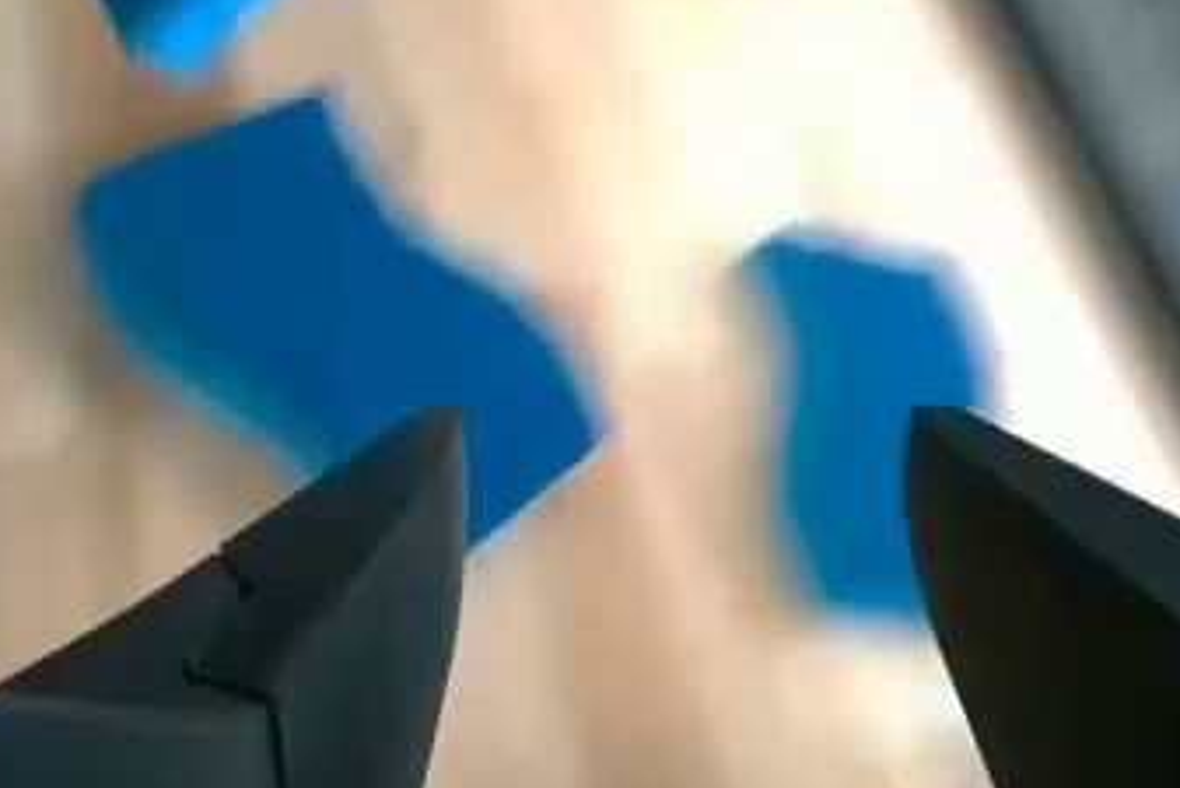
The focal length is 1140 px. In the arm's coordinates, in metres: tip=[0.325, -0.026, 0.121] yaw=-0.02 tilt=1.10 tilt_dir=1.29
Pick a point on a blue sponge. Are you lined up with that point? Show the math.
Blue sponge: at (274, 292)
Where the gripper would land, going straight down: (317, 767)
Error right in the picture: about -0.028 m
Error up in the picture: about 0.082 m
Picture right, in the arm's axes = (cos(yaw), sin(yaw)) = (cos(-0.02), sin(-0.02)) = (1.000, -0.020)
Picture up, in the arm's axes = (-sin(yaw), cos(yaw)) = (0.020, 1.000)
Move = error right * picture right + error up * picture up = -0.028 * (1.000, -0.020) + 0.082 * (0.020, 1.000) = (-0.026, 0.083) m
Goal = tip + move = (0.325, -0.026) + (-0.026, 0.083) = (0.299, 0.057) m
Length of the move = sqrt((-0.026)^2 + 0.083^2) = 0.087 m
Lined up (within 0.02 m)? 0.087 >= 0.02, so no
